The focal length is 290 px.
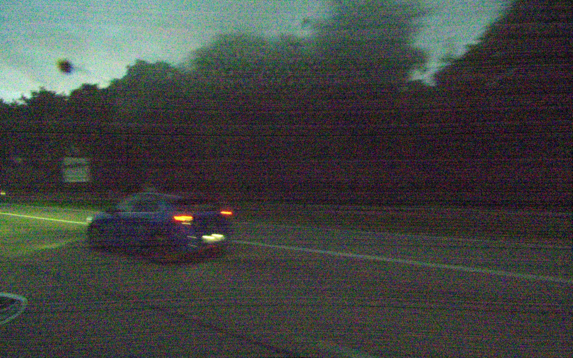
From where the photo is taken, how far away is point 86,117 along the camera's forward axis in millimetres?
41478

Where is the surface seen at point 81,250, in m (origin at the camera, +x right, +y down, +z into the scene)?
(-5.02, 1.55, 7.15)

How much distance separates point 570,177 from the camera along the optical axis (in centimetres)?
1851

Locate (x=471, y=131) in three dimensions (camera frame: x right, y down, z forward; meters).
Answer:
(19.51, -5.39, 30.89)

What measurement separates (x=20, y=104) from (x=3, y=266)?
3645 inches

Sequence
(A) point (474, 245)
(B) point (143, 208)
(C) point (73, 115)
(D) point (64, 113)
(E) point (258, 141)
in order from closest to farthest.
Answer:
1. (B) point (143, 208)
2. (A) point (474, 245)
3. (E) point (258, 141)
4. (C) point (73, 115)
5. (D) point (64, 113)

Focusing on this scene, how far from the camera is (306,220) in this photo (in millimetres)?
12109

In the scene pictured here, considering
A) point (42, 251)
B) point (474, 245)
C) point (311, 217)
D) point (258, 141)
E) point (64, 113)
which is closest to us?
point (42, 251)

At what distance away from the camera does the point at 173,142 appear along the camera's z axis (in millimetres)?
31940

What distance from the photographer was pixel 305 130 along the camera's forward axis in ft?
68.5

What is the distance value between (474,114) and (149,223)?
33.4 m

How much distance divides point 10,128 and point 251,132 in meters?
66.8

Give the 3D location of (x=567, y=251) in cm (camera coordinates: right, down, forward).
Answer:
(672, 155, 701)

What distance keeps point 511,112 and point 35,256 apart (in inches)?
1095

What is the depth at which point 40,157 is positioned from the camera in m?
52.5

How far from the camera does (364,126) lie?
957 inches

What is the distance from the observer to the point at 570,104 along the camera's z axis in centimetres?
2029

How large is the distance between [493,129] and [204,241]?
28.0 m

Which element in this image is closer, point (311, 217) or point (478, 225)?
point (478, 225)

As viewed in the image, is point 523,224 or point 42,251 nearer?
point 42,251

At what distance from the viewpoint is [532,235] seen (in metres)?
8.53

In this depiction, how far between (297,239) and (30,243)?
291 inches

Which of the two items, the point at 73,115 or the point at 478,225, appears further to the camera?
the point at 73,115
